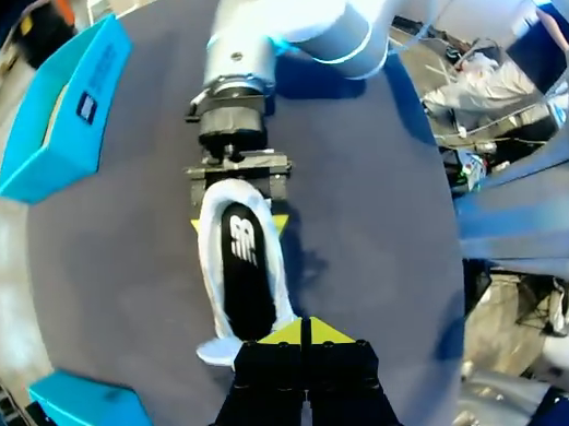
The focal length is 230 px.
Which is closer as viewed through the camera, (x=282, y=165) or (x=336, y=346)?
(x=336, y=346)

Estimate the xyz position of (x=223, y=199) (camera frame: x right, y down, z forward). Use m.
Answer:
(-0.060, -0.014, 0.223)

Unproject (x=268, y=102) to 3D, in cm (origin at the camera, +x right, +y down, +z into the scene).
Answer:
(-3.1, -18.6, 35.7)

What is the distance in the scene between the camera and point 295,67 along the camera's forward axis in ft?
1.22

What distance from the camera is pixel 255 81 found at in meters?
0.24

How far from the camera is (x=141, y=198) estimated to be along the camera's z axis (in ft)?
1.06

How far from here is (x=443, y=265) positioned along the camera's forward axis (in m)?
0.32

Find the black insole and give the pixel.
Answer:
(246, 280)

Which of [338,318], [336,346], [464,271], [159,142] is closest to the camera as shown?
[336,346]

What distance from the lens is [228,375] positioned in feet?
0.92

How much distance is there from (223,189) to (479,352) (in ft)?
6.27

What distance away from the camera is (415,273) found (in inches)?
12.51

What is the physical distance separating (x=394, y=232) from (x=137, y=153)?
45.0 cm

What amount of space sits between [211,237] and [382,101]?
0.38 metres

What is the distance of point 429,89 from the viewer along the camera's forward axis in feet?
4.28

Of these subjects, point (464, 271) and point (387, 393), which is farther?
point (464, 271)

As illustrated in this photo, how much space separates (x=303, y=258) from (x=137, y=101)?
43.8 centimetres

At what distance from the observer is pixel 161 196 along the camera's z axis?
0.33m
